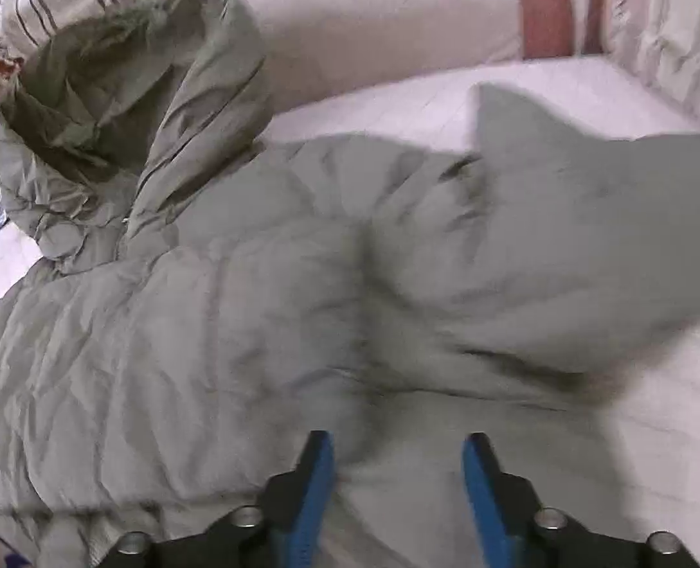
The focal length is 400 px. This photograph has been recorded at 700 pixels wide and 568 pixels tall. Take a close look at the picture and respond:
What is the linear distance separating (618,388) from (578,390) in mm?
37

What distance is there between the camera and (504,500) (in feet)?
0.252

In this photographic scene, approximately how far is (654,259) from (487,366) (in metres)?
0.108

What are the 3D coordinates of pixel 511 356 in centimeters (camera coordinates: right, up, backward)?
(7.0, -3.1, -15.9)

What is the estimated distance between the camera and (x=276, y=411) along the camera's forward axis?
0.485 ft

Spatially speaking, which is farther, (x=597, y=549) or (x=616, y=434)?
(x=616, y=434)

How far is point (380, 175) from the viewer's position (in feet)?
0.850

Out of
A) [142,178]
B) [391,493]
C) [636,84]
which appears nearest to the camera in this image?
[391,493]

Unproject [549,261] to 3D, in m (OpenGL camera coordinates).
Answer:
(0.085, 0.012, -0.155)

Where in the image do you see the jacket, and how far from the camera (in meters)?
(178, 314), 0.169 meters

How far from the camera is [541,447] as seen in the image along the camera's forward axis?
0.131 metres

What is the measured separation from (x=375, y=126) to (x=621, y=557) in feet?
1.235

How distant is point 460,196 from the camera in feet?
0.668

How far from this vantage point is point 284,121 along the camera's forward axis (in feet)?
1.345

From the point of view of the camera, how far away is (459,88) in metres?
0.399

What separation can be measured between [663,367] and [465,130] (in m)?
0.262

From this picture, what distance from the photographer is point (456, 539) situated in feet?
0.393

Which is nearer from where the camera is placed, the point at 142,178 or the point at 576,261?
the point at 576,261
